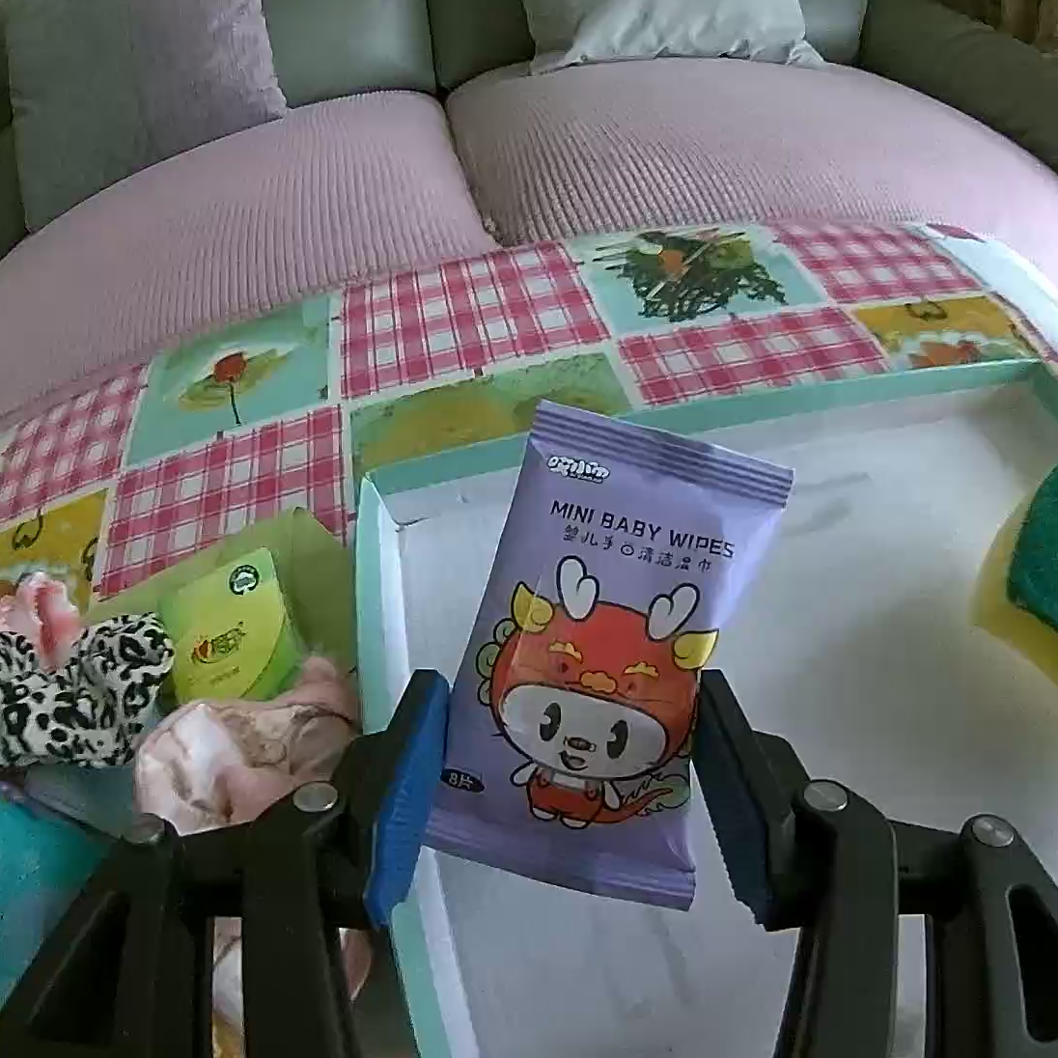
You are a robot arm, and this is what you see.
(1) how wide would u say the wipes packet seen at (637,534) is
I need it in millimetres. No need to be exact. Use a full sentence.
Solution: The wipes packet seen at (637,534) is approximately 47 millimeters in width.
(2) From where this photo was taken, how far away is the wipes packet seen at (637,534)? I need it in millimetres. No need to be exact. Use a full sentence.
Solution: From the viewpoint of this photo, the wipes packet seen at (637,534) is 123 millimeters away.
